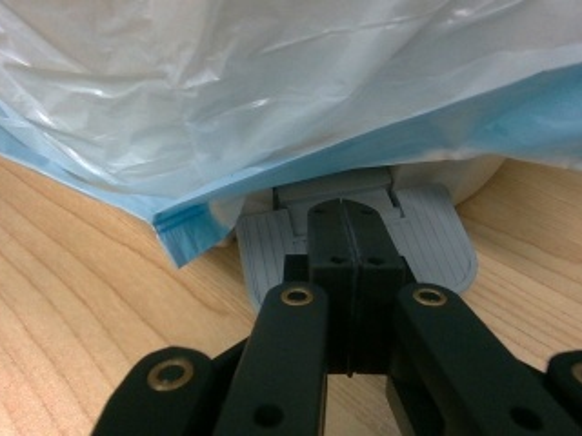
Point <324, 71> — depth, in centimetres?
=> 7.2
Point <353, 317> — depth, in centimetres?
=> 7.7
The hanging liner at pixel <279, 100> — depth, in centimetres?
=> 7.7
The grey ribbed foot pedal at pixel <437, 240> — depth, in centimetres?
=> 10.0
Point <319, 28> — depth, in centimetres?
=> 6.8
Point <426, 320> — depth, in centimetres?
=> 6.5
